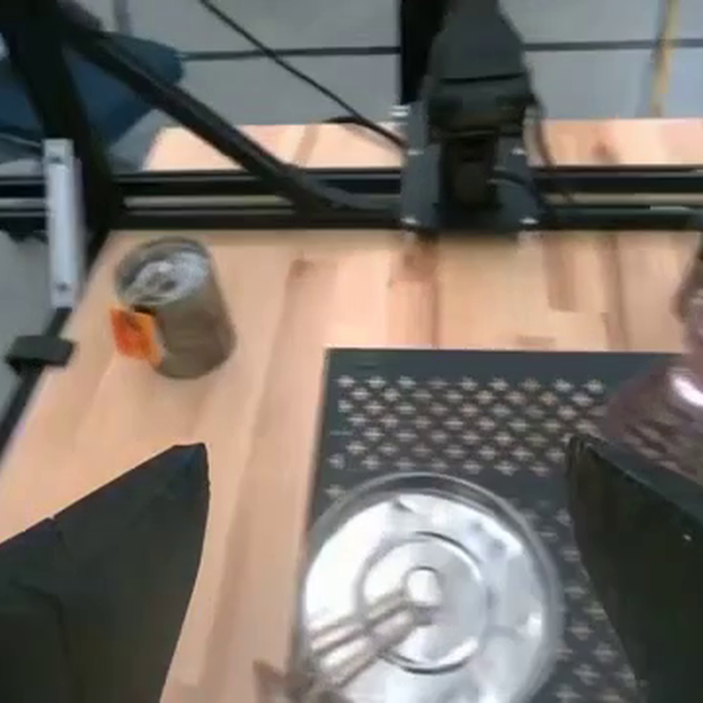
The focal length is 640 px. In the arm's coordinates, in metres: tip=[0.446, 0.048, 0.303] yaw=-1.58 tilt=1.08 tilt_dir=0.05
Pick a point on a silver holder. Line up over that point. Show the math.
Silver holder: at (426, 575)
Where the gripper would land: (403, 635)
Gap right in the picture: about 0.008 m
Gap up in the picture: about 0.017 m
Picture right, in the arm's axes = (cos(yaw), sin(yaw)) = (cos(-1.58), sin(-1.58)) = (-0.009, -1.000)
Picture up, in the arm's axes = (-sin(yaw), cos(yaw)) = (1.000, -0.009)
Move = gap right * picture right + gap up * picture up = 0.008 * (-0.009, -1.000) + 0.017 * (1.000, -0.009) = (0.017, -0.008) m
New position = tip + move = (0.446, 0.048) + (0.017, -0.008) = (0.463, 0.040) m
Length of the move = sqrt(0.017^2 + (-0.008)^2) = 0.019 m
Already lined up (within 0.02 m)? 0.019 < 0.02, so yes
